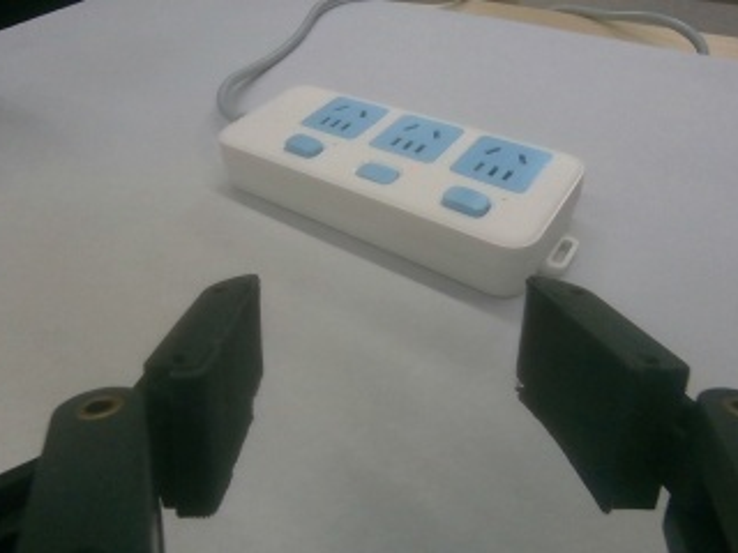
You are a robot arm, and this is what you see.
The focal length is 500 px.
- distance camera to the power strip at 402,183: 21.2 cm
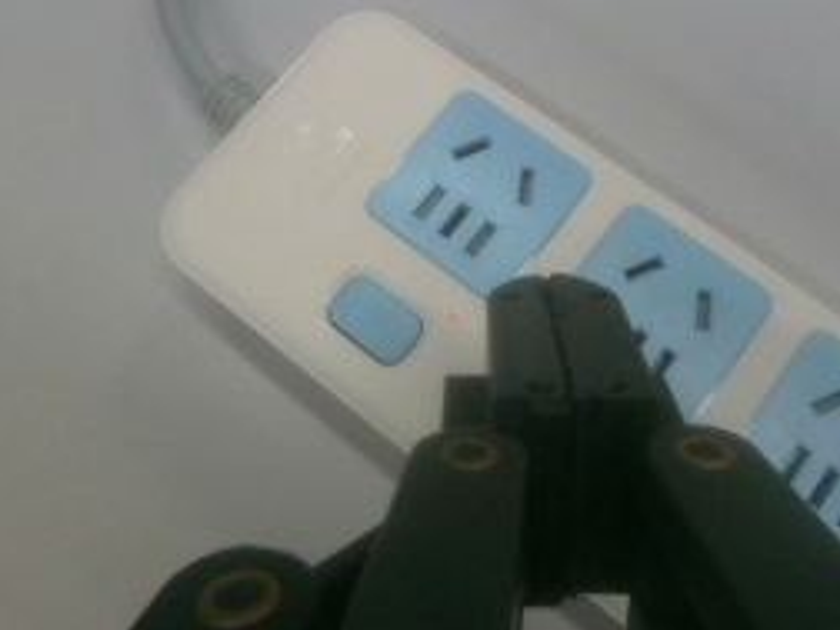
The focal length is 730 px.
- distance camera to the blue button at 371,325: 13.9 cm
